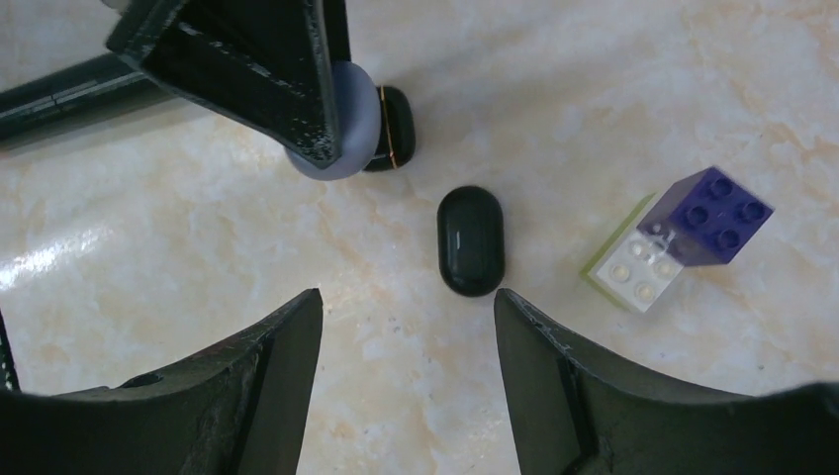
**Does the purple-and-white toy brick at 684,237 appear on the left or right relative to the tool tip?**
right

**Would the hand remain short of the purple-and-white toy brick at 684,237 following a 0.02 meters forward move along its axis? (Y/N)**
Y.

